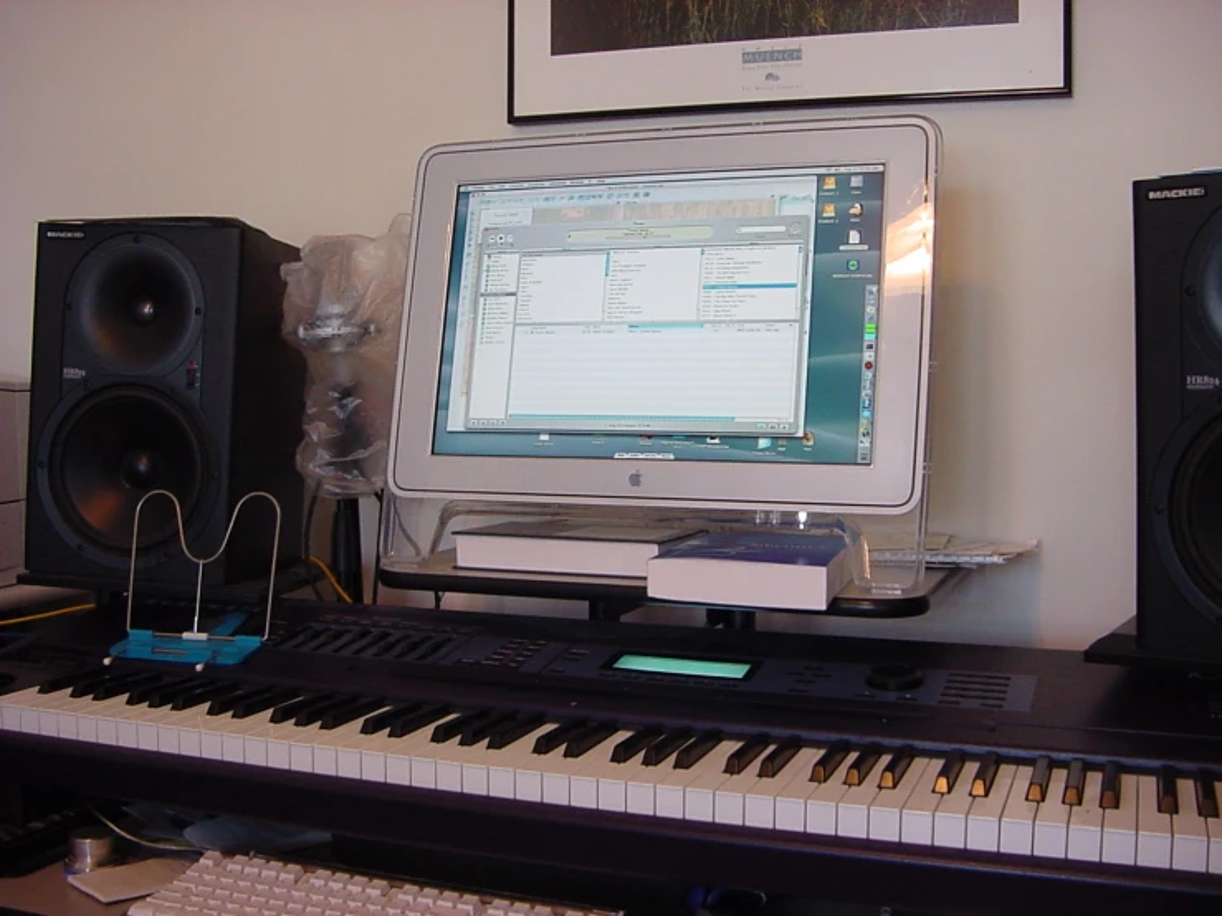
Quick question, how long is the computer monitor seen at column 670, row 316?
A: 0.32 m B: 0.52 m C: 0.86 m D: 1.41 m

B

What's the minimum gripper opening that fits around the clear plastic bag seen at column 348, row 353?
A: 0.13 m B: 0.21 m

A

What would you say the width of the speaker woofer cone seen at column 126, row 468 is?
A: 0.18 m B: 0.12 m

A

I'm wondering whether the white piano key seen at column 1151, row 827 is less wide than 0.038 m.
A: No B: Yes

B

